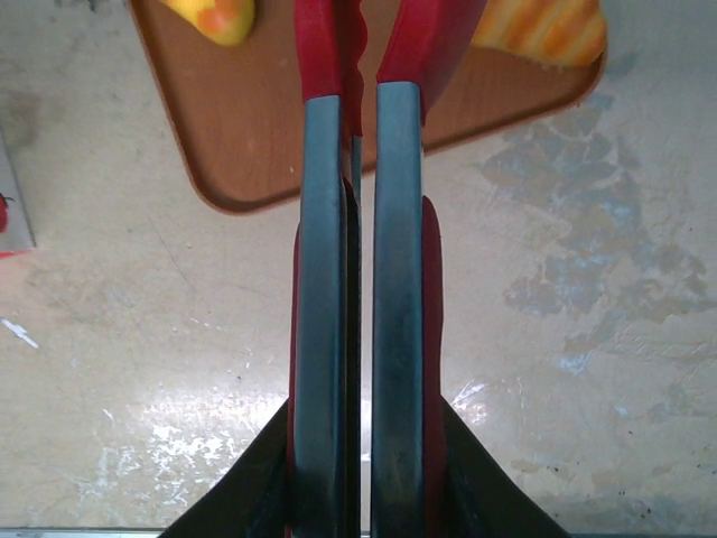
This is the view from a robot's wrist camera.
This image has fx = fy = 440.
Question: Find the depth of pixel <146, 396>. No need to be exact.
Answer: approx. 313mm

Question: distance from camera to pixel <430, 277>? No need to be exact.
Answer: approx. 72mm

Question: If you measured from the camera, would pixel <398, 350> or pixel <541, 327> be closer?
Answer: pixel <398, 350>

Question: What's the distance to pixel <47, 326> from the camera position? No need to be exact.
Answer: approx. 313mm

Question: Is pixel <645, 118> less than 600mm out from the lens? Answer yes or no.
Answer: yes

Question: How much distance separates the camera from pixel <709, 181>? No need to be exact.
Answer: approx. 274mm

